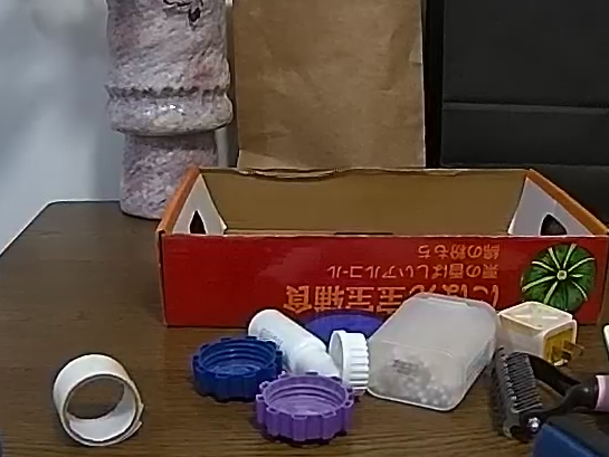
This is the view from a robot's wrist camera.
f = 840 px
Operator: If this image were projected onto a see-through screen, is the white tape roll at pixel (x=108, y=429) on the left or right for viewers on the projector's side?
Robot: left
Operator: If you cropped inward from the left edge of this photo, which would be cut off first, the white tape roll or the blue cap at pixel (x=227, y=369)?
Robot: the white tape roll
